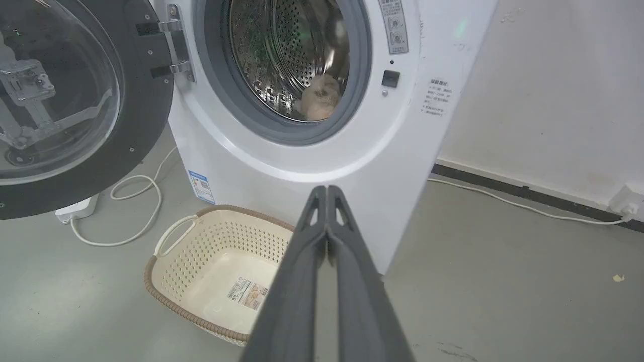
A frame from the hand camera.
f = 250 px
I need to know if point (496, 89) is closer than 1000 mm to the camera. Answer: Yes.
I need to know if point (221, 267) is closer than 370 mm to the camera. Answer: No.
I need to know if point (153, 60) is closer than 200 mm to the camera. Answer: No.
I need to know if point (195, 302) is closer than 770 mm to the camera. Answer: Yes.
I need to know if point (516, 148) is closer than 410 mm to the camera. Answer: No.
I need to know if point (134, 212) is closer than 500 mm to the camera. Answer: No.
